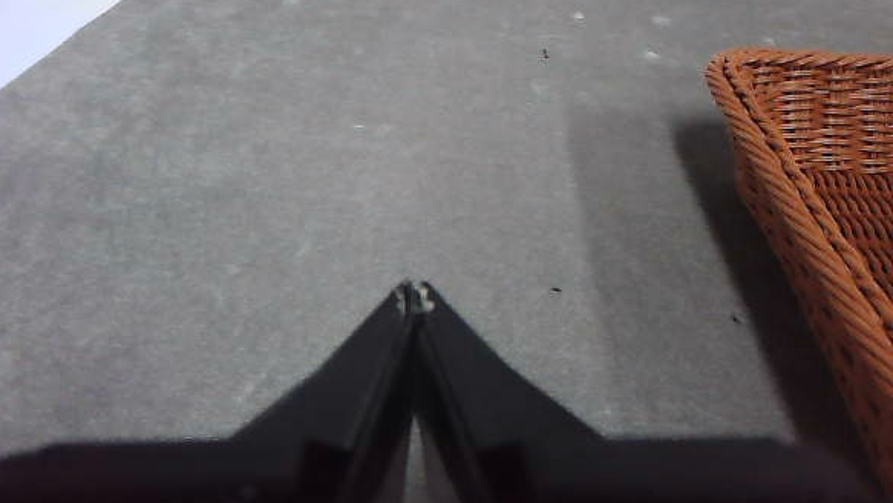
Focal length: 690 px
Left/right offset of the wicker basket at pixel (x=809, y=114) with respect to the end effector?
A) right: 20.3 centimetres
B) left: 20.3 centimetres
A
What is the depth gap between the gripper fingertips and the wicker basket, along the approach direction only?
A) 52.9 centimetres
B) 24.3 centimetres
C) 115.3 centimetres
B
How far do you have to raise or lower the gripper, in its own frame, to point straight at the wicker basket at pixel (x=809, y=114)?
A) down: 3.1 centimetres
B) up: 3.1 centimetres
A
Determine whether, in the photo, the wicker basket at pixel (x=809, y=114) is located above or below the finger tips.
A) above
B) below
A
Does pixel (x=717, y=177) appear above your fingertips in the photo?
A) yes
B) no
A
